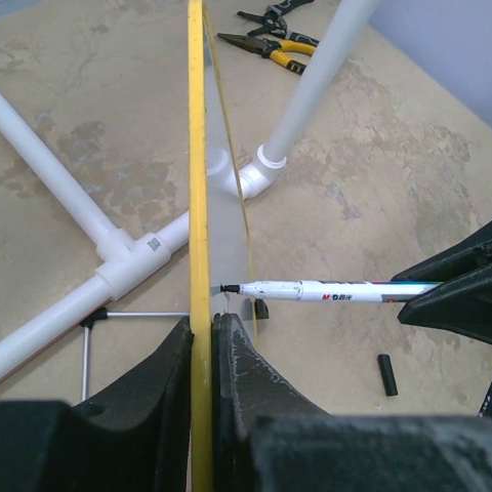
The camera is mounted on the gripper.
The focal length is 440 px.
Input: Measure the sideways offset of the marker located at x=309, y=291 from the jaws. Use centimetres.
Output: 4.4 cm to the right
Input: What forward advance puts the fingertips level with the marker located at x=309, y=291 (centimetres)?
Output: About 4.6 cm
